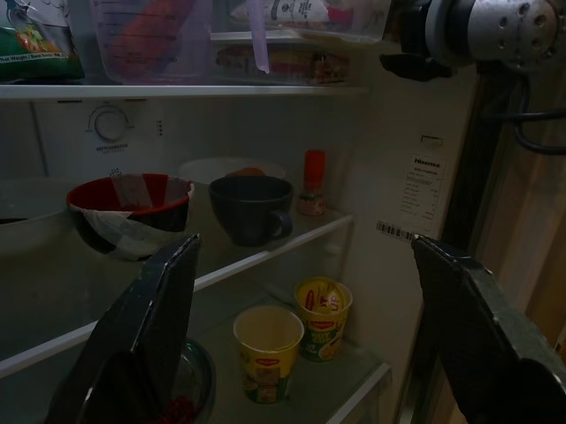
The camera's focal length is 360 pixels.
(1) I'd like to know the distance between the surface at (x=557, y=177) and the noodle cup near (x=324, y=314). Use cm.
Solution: Approximately 30.5 cm.
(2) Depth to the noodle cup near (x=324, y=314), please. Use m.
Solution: Estimated at 0.472 m.
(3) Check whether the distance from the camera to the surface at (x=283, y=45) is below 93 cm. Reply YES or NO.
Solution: YES.
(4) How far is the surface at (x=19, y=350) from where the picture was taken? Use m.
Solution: Roughly 0.275 m from the viewpoint.
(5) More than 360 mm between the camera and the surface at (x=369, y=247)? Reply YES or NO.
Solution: YES.
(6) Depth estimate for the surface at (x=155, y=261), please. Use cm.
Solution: That's 8.6 cm.
